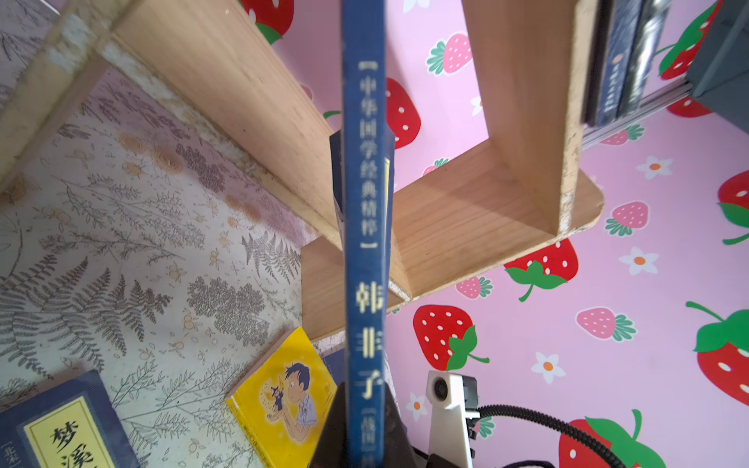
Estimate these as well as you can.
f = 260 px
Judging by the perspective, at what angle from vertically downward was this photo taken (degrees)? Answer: Around 74 degrees
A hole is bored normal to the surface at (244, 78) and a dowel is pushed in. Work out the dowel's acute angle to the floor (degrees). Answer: Around 89 degrees
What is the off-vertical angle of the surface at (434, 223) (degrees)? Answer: Around 3 degrees
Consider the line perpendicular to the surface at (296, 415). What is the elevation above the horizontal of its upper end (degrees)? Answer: Around 82 degrees
